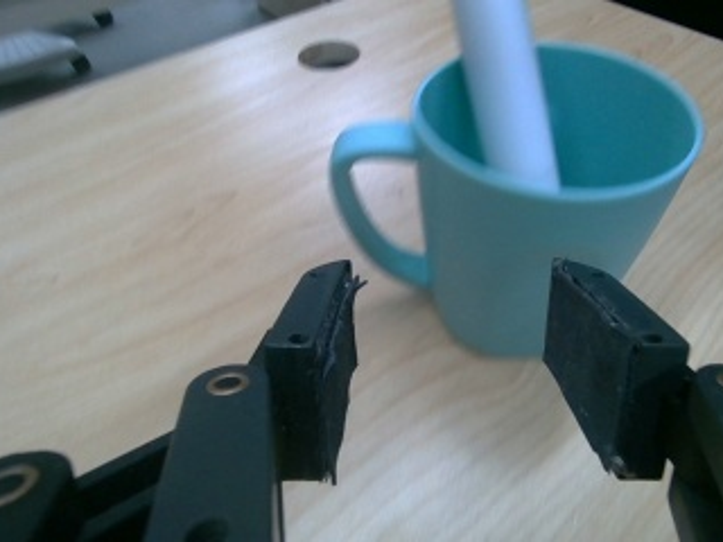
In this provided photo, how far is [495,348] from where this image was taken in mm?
202

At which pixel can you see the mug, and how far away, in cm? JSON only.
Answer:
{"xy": [532, 213], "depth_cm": 14.4}

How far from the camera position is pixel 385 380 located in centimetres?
20.4

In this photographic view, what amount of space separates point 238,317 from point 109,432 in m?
0.067

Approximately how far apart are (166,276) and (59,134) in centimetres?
16.6

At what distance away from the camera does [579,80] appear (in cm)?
18.4

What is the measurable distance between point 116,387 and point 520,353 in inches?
6.70

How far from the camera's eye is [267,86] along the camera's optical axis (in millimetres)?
363

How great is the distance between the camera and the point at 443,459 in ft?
0.592

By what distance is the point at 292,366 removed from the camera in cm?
7.3

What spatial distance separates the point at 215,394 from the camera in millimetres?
68

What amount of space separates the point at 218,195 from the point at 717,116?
32.1 centimetres

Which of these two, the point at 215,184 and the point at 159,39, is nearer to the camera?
the point at 215,184

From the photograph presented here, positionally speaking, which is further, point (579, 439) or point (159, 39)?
point (159, 39)

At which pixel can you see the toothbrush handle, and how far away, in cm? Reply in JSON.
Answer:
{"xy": [509, 91], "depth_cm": 17.1}

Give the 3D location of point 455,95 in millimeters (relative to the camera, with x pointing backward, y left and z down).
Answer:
(-189, -37, -68)

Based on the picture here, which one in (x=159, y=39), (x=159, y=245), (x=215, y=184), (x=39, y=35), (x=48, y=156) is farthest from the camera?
(x=159, y=39)

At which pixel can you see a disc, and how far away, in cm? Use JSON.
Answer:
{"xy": [328, 55], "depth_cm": 38.9}

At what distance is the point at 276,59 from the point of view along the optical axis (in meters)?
0.388

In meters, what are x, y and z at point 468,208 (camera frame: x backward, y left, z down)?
(-0.155, -0.035, -0.020)
